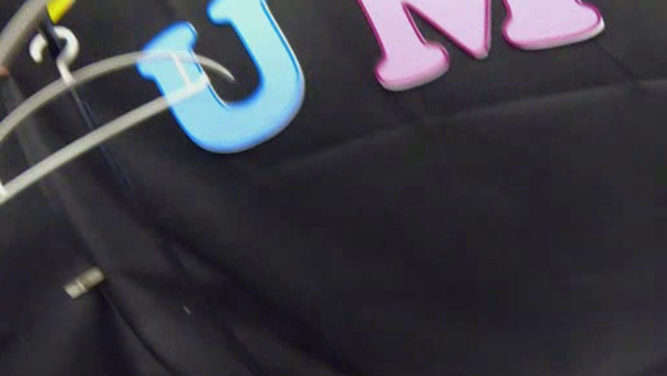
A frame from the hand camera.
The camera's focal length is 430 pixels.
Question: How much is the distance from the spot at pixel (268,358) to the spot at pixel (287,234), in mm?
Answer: ~447 mm

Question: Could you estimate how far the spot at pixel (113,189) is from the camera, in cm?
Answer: ~90.4 cm

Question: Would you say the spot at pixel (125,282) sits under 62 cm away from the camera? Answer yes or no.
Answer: No

